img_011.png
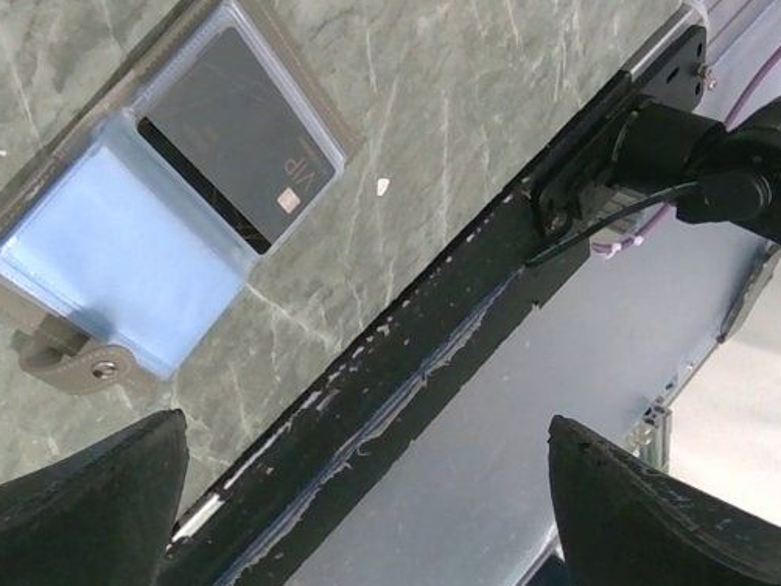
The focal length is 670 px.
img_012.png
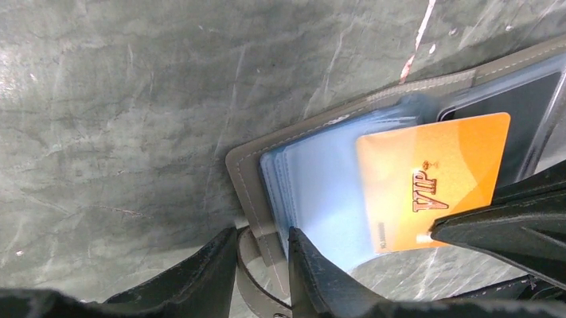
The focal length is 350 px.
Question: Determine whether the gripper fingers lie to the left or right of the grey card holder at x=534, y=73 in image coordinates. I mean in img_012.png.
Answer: left

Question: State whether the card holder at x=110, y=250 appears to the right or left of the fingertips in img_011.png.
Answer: left

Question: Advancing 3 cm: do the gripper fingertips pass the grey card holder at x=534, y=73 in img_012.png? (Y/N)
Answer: N

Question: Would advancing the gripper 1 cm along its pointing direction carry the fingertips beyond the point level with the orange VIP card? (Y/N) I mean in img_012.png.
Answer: N

